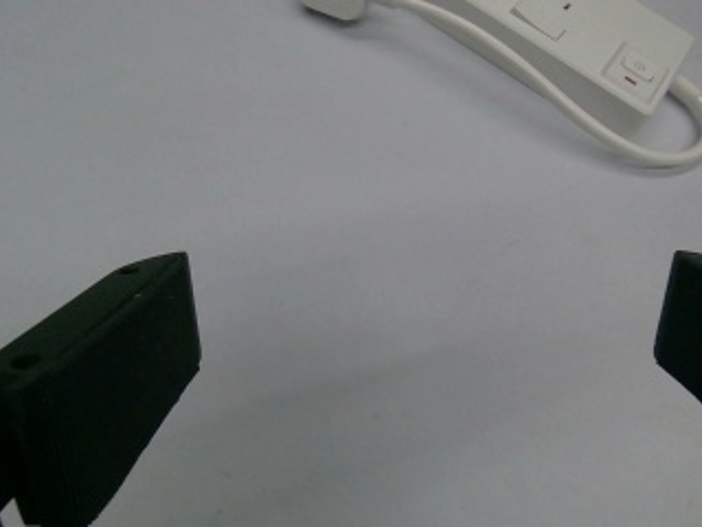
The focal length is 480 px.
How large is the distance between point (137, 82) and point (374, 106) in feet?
0.361

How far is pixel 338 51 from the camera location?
253 mm

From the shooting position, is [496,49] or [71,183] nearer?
[71,183]

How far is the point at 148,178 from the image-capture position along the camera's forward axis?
8.08 inches

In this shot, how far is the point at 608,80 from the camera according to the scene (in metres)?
0.232

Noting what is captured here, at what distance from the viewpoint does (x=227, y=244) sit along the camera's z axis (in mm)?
195

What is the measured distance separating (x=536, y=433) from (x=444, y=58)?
0.200 m

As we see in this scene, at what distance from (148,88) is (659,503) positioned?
27.4cm

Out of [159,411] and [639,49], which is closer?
[159,411]

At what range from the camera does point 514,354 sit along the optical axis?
187mm

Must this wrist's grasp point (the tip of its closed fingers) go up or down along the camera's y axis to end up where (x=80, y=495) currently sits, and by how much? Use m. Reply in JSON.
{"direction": "down", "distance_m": 0.028}

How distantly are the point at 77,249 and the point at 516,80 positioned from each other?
23.0 centimetres

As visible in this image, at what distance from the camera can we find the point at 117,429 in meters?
0.073

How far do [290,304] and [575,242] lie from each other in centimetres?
13.4

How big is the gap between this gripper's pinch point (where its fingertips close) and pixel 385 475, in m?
0.088

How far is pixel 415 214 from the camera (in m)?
0.212

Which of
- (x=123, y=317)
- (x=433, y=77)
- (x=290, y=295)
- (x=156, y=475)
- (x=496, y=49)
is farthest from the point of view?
(x=433, y=77)

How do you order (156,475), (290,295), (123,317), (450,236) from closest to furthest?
(123,317)
(156,475)
(290,295)
(450,236)

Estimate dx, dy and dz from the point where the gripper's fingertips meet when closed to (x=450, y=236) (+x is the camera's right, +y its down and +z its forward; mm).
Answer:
(24, -14, 99)

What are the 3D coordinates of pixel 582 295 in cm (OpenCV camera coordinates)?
(10.3, 1.4, 20.2)

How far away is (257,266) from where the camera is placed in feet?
0.632

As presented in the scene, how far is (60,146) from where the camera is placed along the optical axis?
208mm

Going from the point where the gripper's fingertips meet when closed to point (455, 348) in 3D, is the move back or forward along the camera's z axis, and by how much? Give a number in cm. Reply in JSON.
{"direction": "forward", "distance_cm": 7.5}

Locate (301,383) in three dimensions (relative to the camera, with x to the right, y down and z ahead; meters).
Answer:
(-0.017, 0.043, 0.174)

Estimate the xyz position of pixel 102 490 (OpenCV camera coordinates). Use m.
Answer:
(-0.035, 0.032, 0.070)

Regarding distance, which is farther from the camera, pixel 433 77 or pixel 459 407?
pixel 433 77

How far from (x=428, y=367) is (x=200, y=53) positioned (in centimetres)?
18.6
